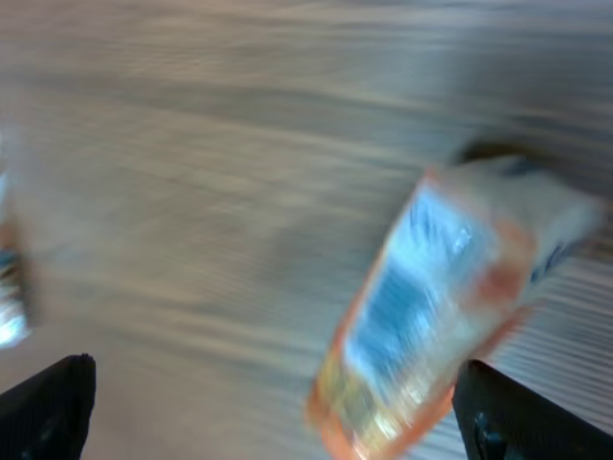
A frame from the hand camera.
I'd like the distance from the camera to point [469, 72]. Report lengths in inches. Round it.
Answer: 4
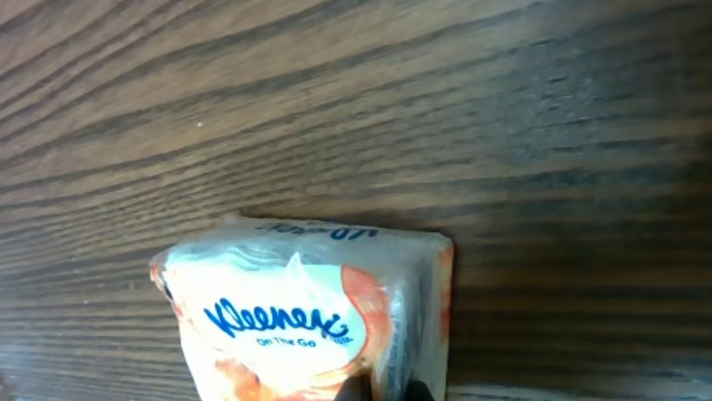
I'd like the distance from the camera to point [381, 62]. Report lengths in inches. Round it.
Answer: 3
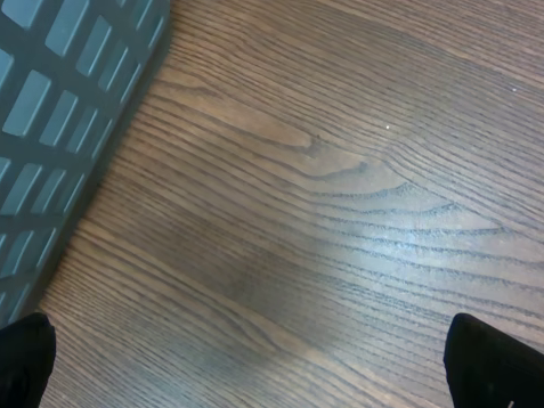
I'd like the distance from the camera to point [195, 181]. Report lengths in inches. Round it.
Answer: 10
